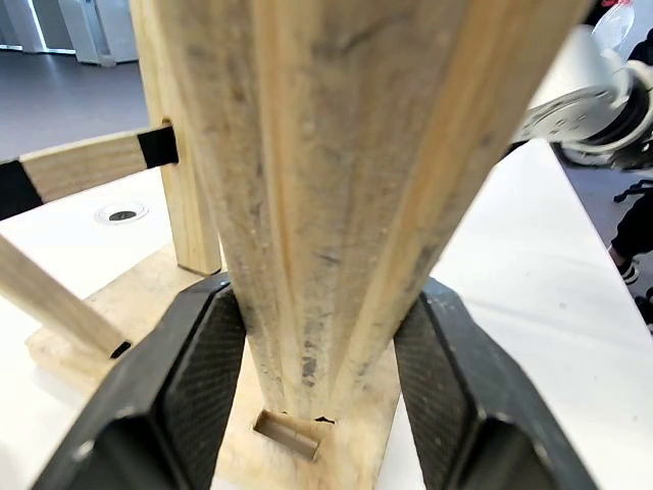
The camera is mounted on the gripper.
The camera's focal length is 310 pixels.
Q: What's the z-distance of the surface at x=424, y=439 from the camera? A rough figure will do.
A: 0.07 m
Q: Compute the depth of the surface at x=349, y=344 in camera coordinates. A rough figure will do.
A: 0.08 m
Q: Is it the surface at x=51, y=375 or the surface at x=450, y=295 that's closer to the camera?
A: The surface at x=450, y=295
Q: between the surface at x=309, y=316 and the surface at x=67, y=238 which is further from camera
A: The surface at x=67, y=238
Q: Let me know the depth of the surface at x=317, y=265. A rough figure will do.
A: 0.06 m
